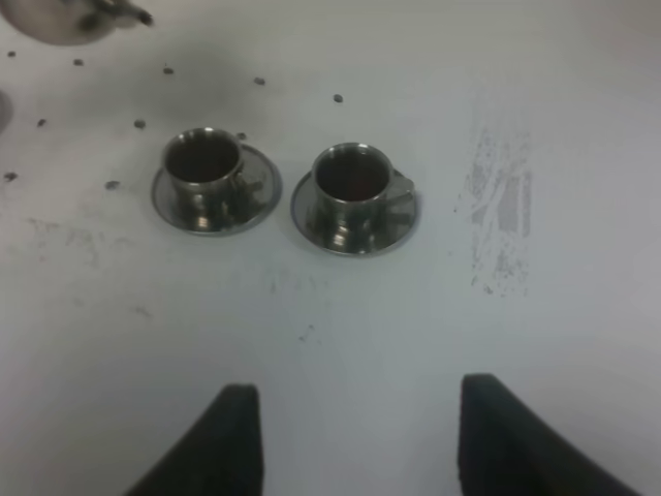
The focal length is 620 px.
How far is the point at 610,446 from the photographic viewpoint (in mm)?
108

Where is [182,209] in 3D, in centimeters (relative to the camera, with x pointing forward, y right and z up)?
(45.0, -10.6, 3.1)

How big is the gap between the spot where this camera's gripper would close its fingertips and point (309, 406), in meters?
0.260

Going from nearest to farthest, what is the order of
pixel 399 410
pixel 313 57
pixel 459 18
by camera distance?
pixel 399 410 < pixel 313 57 < pixel 459 18

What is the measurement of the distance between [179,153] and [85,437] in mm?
377

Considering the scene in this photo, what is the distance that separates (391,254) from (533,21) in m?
0.331

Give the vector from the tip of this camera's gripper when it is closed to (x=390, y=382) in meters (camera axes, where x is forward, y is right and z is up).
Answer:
(0.262, 0.034, -0.050)

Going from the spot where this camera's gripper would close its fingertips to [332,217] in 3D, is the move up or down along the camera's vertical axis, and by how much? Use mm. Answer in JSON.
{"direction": "up", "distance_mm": 55}

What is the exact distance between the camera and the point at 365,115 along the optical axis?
21.03 inches

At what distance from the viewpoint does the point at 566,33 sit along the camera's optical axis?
23.96 inches

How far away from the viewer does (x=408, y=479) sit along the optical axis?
34.6 centimetres

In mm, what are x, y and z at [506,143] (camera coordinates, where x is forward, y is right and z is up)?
(514, 146, 89)

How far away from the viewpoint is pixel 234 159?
454 millimetres

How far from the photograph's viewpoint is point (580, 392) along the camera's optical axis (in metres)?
0.379

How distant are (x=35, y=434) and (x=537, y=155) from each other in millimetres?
408

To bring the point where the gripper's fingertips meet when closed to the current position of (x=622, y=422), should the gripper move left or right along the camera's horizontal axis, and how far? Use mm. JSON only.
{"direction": "right", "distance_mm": 44}

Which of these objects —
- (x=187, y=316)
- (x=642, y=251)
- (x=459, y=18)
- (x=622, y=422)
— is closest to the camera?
(x=622, y=422)

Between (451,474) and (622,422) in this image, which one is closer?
(622,422)

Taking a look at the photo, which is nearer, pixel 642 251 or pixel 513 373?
pixel 513 373

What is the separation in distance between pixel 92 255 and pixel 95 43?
0.256 m

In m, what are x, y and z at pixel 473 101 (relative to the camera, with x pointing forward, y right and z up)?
(0.545, 0.127, 0.131)

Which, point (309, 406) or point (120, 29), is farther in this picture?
point (120, 29)

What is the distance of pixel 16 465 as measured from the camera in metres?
0.089

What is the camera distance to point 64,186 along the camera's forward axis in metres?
0.480

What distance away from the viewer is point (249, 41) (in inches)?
23.49

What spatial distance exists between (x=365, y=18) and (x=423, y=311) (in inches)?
13.55
